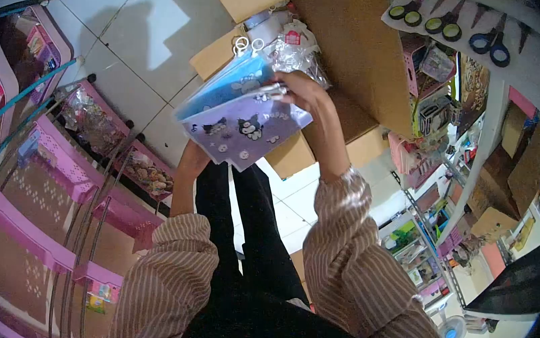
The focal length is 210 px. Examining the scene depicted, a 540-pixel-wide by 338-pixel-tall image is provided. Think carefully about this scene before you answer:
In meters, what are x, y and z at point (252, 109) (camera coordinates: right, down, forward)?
(-0.034, -0.118, 0.402)

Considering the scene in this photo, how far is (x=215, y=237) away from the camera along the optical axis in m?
0.561

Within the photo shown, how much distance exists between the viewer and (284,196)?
117.3 centimetres

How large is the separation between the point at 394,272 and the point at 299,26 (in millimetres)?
661

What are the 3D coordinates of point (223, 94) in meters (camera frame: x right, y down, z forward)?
(-0.086, -0.139, 0.361)

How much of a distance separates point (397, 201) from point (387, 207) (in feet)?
0.451

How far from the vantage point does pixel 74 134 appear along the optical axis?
534 mm

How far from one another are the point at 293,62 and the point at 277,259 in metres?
0.573

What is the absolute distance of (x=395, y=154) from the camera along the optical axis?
73.8cm

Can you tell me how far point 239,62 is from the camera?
0.326 metres

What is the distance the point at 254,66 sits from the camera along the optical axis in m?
0.347

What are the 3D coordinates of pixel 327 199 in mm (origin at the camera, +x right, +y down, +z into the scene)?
(87, 46, 300)

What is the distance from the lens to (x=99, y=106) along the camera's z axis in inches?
20.68

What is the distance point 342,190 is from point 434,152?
0.727 meters

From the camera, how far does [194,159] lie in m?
0.393

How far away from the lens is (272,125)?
432mm
